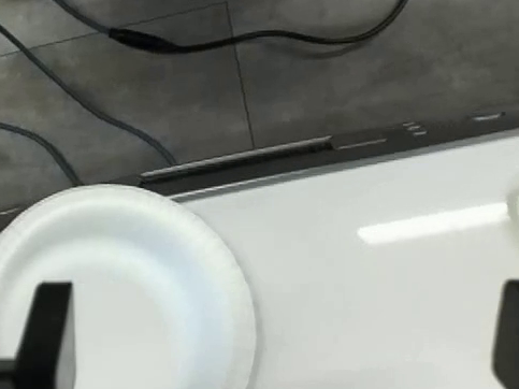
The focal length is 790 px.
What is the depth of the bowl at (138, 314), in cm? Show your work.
Actual span ≈ 15.1 cm
Edge pixels: (3, 233), (252, 380)
Span in pixels = √((252 - 3)² + (380 - 233)²) = 289 px
Distance from the camera = focal length × actual span / span in pixels = 790 × 15.1 / 289 = 41.3 cm
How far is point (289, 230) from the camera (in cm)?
40.2
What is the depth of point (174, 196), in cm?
41.0
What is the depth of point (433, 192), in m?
0.388
